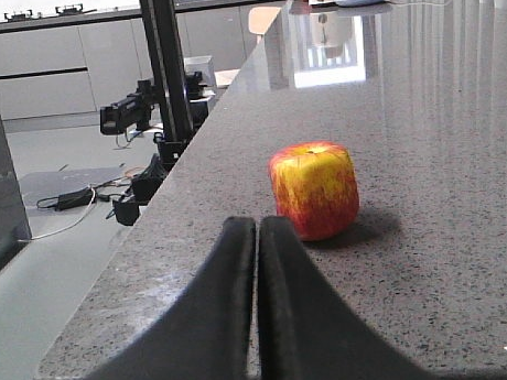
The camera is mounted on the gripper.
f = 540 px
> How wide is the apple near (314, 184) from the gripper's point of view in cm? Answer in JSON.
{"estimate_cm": 5.8}
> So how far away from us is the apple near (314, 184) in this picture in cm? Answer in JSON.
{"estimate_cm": 37.4}
